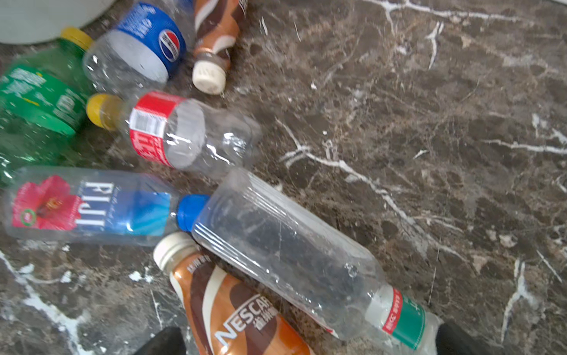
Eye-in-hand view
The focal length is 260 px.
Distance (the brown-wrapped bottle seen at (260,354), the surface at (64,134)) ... 10.6 inches.
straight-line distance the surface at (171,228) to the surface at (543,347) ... 12.8 inches.
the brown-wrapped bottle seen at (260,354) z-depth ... 6.5 inches.
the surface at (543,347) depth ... 7.6 inches.
